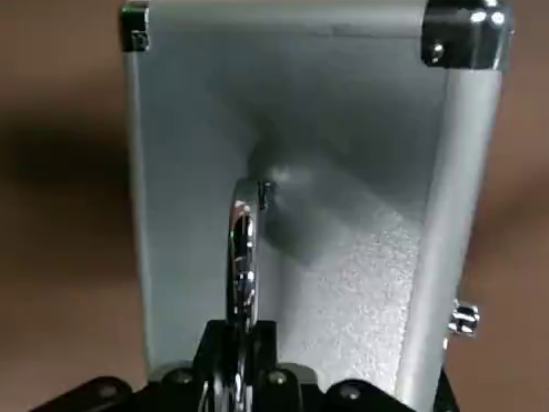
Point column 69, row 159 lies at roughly 354 millimeters from the camera.
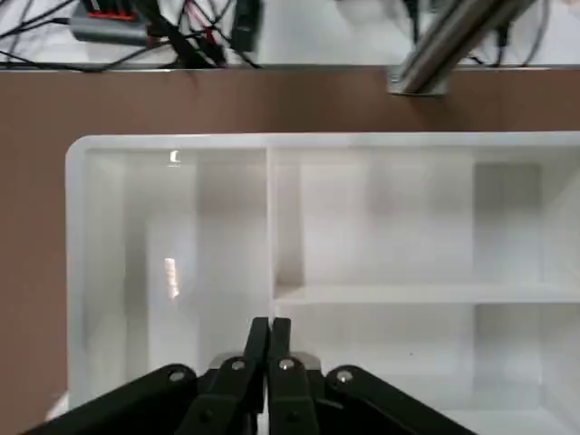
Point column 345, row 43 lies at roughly 476 millimeters from the camera.
